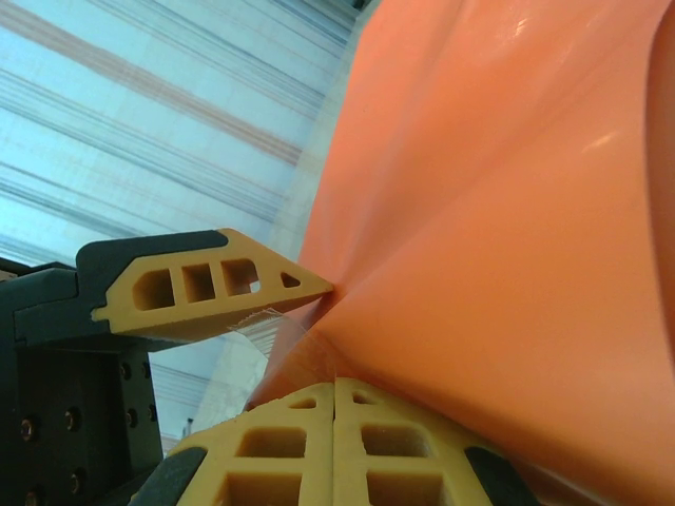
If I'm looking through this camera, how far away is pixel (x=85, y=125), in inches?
23.7 in

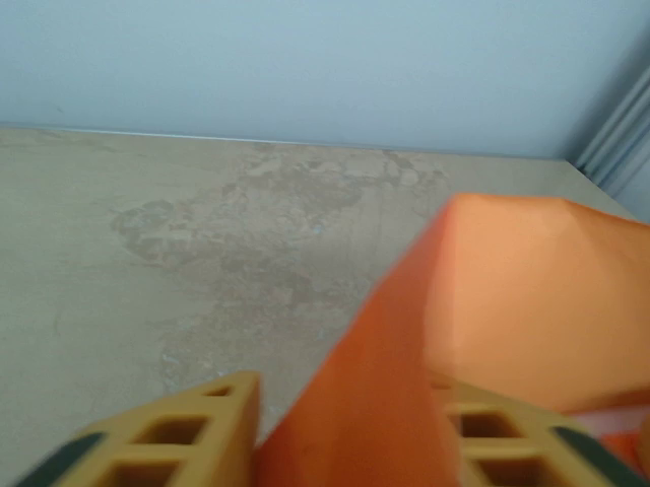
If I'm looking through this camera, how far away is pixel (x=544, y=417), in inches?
2.6 in

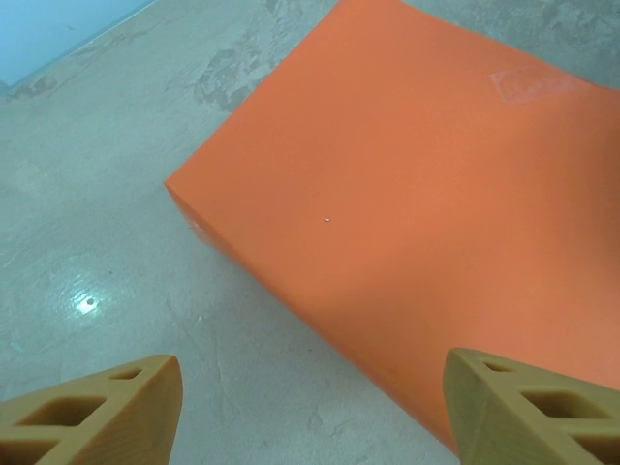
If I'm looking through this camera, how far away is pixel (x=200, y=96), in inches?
12.0 in

